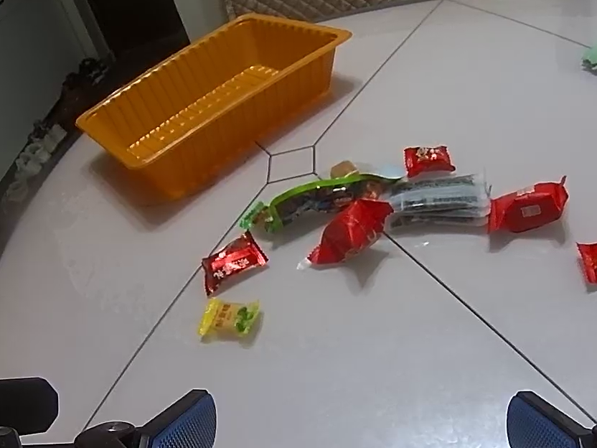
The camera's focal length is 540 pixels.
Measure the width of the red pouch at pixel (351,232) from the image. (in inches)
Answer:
1.3 in.
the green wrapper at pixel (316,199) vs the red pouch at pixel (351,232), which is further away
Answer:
The green wrapper.
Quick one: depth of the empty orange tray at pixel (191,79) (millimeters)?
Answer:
633 mm.
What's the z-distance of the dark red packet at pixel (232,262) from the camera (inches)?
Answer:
16.3 in.
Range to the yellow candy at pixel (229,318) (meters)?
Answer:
0.377 m.
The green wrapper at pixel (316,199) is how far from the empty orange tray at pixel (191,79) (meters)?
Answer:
0.333 m.
